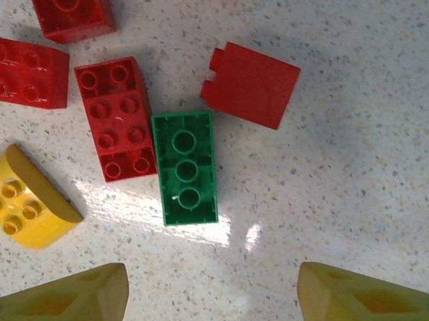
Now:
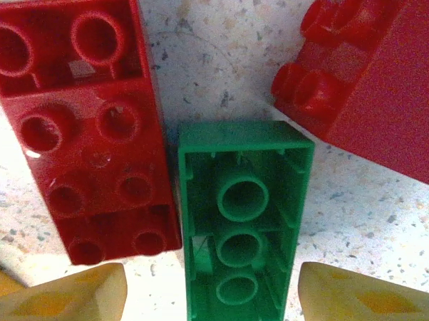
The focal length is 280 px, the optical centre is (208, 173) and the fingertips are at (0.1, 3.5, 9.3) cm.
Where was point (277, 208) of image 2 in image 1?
[206, 152]
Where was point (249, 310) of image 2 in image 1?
[198, 213]
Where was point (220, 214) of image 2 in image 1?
[174, 151]
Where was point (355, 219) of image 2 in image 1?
[269, 171]
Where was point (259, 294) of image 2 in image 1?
[202, 203]
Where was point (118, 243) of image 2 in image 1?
[127, 167]
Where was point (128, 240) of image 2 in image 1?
[132, 164]
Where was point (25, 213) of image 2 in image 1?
[83, 166]
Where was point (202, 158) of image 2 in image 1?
[164, 123]
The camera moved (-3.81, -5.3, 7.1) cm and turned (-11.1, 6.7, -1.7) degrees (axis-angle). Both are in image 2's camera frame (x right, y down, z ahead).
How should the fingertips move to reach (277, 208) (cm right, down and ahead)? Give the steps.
Match in image 1: (206, 152)
Lens distortion: small
With the camera's turn undone = (206, 152) rotated by (11.1, -6.7, 1.7) degrees = (174, 95)
Shift in y = 95 - 208 = -113 px
Pixels from centre = 95 - 173 = -78 px
Depth = (focal length · move down - pixels from centre · move ahead) / shift = (280 · (-5.3) - (-78) · 7.1) / (-113) = (-1484 - (-553.8)) / (-113) = -930.2 / (-113) = 8.2 cm
Right of the camera = (x - centre x) · depth / focal length = (277 - 208) · 8.2 / 280 = 2.0 cm
Down from the camera = (y - centre y) · depth / focal length = (208 - 173) · 8.2 / 280 = 1.0 cm
From the fingertips = (right, down, depth) - fingertips = (2.0, 1.0, 8.2) - (0.1, 3.5, 9.3) = (1.9, -2.5, -1.1) cm
Between the fingers? no
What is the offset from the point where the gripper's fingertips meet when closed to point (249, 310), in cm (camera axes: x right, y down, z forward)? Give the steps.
Match in image 1: (198, 213)
Lens distortion: small
With the camera's turn undone = (198, 213) rotated by (11.1, -6.7, 1.7) degrees = (165, 158)
Shift in y = 158 - 310 = -152 px
Pixels from centre = 158 - 173 = -15 px
Depth = (focal length · move down - pixels from centre · move ahead) / shift = (280 · (-5.3) - (-15) · 7.1) / (-152) = (-1484 - (-106.5)) / (-152) = -1377.5 / (-152) = 9.1 cm
Right of the camera = (x - centre x) · depth / focal length = (249 - 208) · 9.1 / 280 = 1.3 cm
Down from the camera = (y - centre y) · depth / focal length = (310 - 173) · 9.1 / 280 = 4.5 cm
From the fingertips = (right, down, depth) - fingertips = (1.3, 4.5, 9.1) - (0.1, 3.5, 9.3) = (1.2, 1.0, -0.2) cm
Between the fingers? yes
